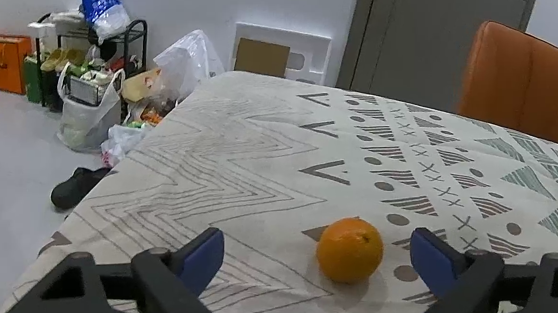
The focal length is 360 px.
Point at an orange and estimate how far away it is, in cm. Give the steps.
Position in the image: (350, 249)
Edge pixels: (318, 261), (381, 239)
Size in pixels = sqrt((381 - 318)**2 + (261 - 239)**2) = 67 px
True size ~ 4.1 cm
Distance = focal length * true size / size in pixels = 360 * 4.1 / 67 = 22.0 cm
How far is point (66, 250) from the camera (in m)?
0.174
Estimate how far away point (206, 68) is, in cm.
148.0
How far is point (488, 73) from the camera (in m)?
0.692
